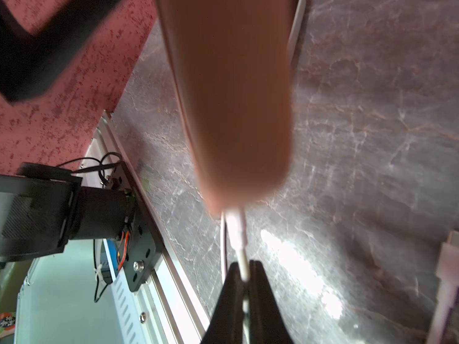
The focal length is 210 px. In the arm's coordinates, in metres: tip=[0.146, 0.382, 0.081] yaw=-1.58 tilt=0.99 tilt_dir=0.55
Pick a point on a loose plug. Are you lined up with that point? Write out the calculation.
Loose plug: pixel (453, 253)
Going straight down, the gripper lands at: (305, 260)
Error right in the image: about 0.077 m
Error up in the image: about 0.010 m
Image right, in the arm's axes = (cos(yaw), sin(yaw)) = (cos(-1.58), sin(-1.58)) = (-0.009, -1.000)
Image up, in the arm's axes = (-sin(yaw), cos(yaw)) = (1.000, -0.009)
Move = error right * image right + error up * image up = 0.077 * (-0.009, -1.000) + 0.010 * (1.000, -0.009) = (0.009, -0.077) m
New position = tip + move = (0.146, 0.382) + (0.009, -0.077) = (0.155, 0.305) m
Length of the move = sqrt(0.009^2 + (-0.077)^2) = 0.078 m
Lined up (within 0.02 m)? 0.078 >= 0.02, so no
